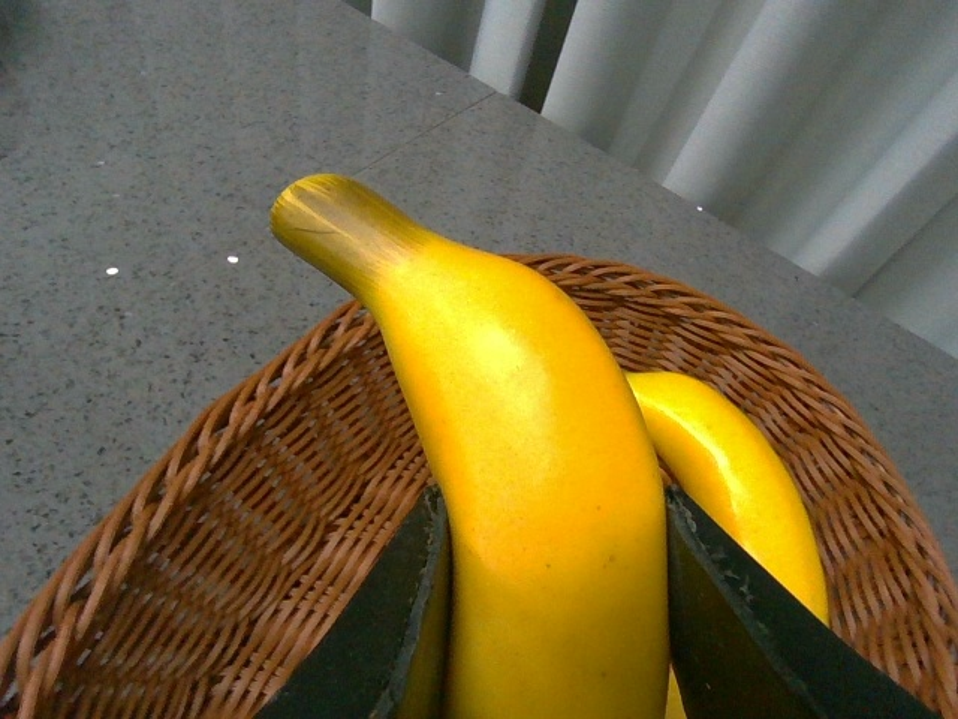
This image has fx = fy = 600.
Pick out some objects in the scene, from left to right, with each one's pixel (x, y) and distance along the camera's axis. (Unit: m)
1. brown wicker basket: [201, 592], 0.187 m
2. white curtain: [825, 132], 0.407 m

